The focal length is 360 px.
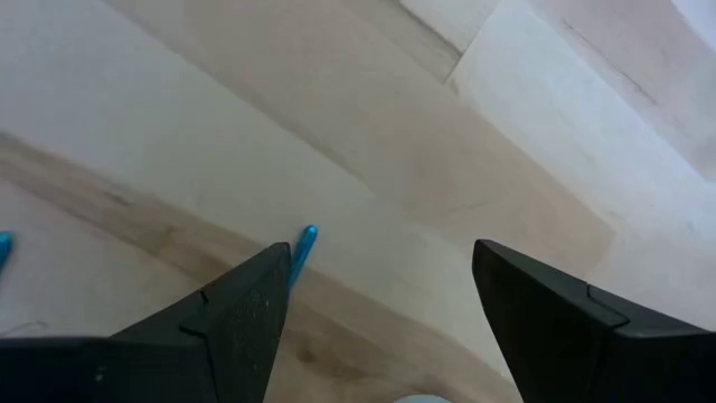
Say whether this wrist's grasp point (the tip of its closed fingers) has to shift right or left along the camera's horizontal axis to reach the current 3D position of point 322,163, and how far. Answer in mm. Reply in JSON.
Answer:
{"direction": "left", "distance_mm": 22}

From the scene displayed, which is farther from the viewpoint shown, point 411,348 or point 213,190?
point 411,348

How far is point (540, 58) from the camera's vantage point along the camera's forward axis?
136 mm

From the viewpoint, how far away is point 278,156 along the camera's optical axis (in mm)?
116

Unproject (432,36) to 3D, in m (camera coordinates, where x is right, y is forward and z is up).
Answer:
(0.026, 0.125, 0.057)

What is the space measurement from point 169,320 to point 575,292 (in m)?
0.078

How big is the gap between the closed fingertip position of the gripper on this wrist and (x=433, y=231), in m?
0.029

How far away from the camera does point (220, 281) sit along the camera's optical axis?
7.9 centimetres

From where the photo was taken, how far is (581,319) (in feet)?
0.221

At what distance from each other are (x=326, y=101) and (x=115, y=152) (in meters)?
0.064

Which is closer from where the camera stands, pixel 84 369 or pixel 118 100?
pixel 84 369

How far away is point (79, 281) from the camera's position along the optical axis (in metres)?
0.105

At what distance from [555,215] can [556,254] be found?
0.016 meters

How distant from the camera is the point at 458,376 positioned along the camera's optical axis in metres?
0.138

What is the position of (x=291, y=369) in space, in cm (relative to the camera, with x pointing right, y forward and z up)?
(-2.2, 12.2, -5.7)

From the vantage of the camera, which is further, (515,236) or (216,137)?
(515,236)

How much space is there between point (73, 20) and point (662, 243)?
0.753 feet

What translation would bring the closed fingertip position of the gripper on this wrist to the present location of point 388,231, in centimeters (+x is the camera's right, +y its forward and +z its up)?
(0.0, 1.8, 0.8)

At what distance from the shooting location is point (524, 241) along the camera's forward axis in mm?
140

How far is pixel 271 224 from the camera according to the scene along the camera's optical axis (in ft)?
0.385

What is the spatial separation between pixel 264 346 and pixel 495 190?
97 millimetres

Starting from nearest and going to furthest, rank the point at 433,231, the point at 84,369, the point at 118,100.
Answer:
the point at 84,369 < the point at 118,100 < the point at 433,231

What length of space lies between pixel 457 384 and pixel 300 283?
0.073 m

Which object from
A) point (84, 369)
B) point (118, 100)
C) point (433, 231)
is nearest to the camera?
point (84, 369)

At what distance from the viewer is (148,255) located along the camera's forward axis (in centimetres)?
10.9

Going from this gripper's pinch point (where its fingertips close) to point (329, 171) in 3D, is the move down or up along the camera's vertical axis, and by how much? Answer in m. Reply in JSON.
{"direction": "up", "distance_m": 0.028}

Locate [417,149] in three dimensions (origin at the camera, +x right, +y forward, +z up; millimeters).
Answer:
(21, 127, 18)
